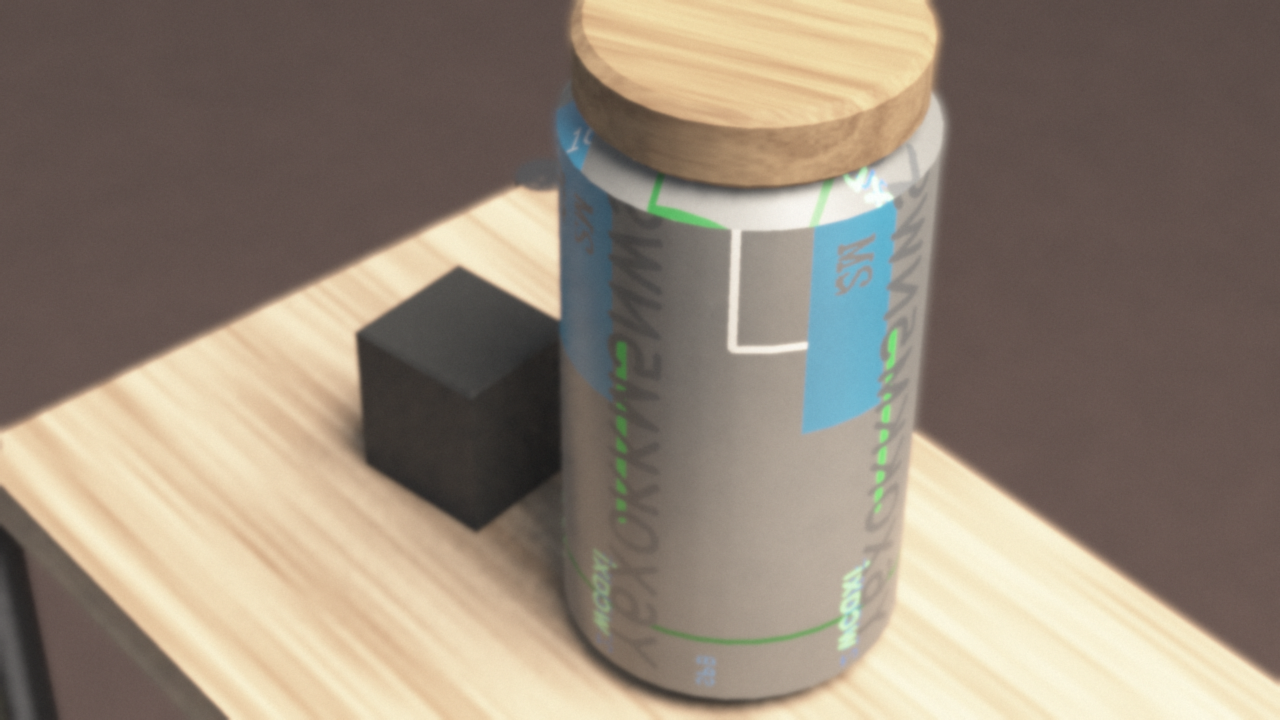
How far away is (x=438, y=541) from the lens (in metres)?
0.506

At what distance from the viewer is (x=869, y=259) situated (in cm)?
40.7

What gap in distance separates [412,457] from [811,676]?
0.099 metres

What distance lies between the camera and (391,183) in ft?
8.615

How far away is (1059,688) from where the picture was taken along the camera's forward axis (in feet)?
1.559

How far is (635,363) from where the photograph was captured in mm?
421

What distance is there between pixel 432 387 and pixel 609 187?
0.101m

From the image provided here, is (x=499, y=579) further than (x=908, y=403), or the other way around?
(x=499, y=579)

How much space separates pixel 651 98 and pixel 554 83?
2407 millimetres

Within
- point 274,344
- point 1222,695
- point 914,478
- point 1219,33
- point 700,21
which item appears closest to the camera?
point 700,21

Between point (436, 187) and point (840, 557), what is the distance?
7.210ft

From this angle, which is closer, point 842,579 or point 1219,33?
point 842,579

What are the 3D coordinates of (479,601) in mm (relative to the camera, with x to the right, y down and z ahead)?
(-32, 48, 493)

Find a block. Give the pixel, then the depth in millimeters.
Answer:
(462, 396), 485 millimeters

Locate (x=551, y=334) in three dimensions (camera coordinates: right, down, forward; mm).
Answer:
(-18, -5, 499)

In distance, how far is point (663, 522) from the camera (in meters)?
0.440

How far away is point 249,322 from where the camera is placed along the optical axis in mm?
562

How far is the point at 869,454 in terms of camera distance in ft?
1.434
